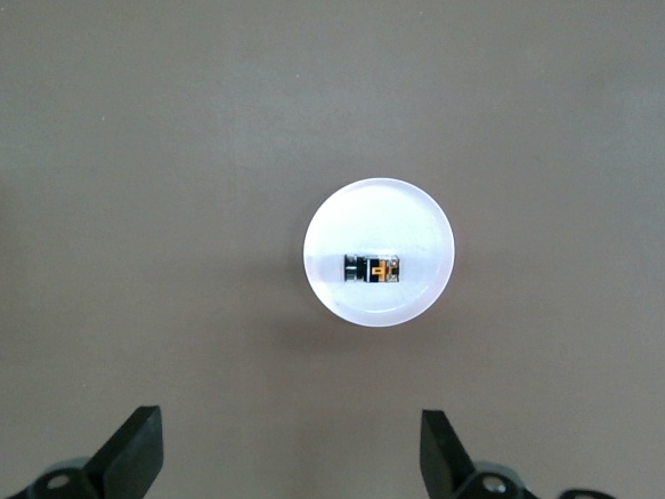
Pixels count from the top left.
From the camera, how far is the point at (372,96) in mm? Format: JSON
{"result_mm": 534}
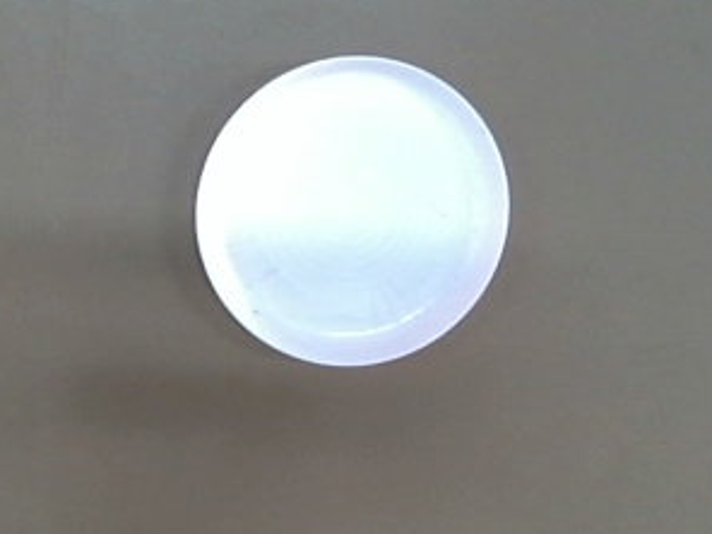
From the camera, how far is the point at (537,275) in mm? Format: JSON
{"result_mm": 602}
